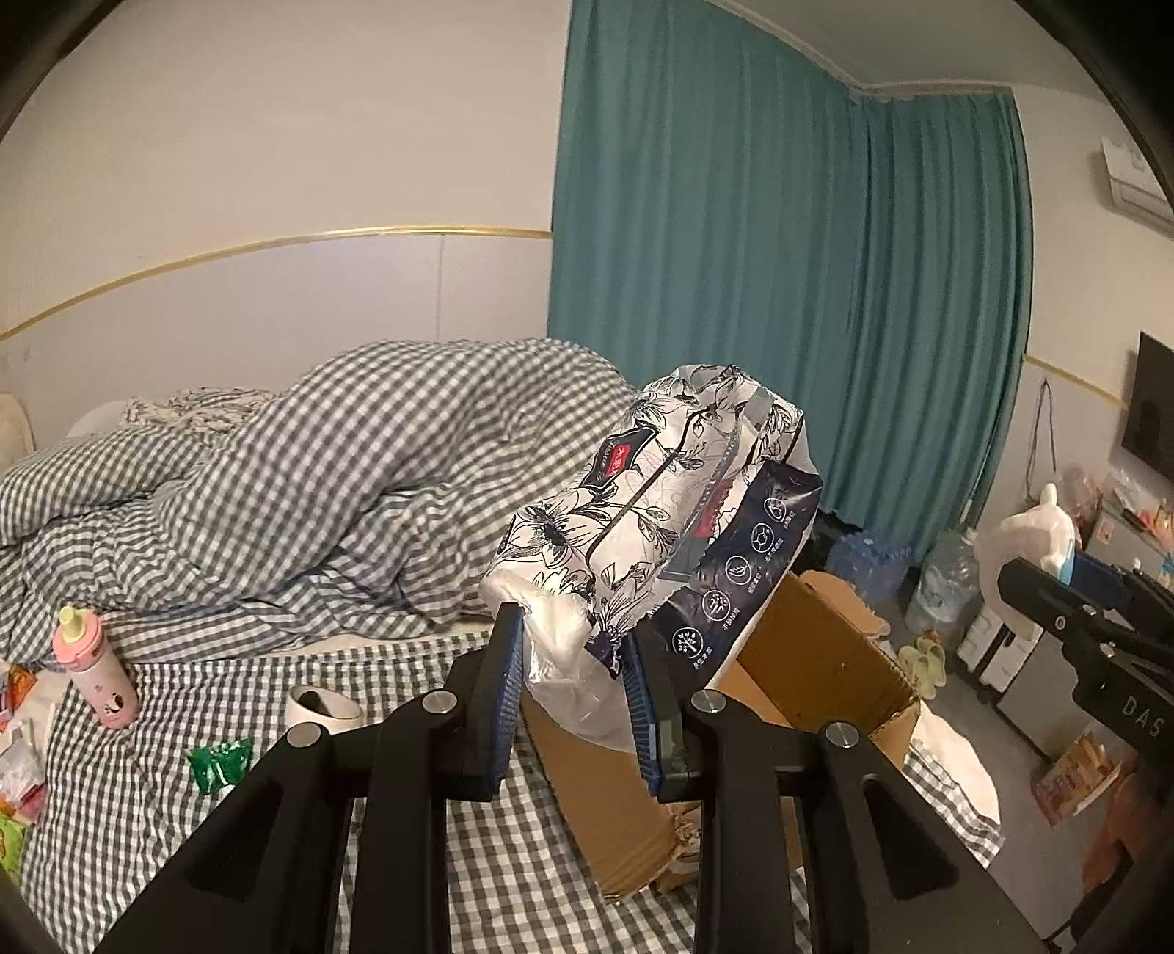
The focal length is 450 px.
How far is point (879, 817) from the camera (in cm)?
4.7
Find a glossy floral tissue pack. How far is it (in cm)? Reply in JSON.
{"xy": [687, 518], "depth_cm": 13.7}
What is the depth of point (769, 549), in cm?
14.3
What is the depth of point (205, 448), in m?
0.533
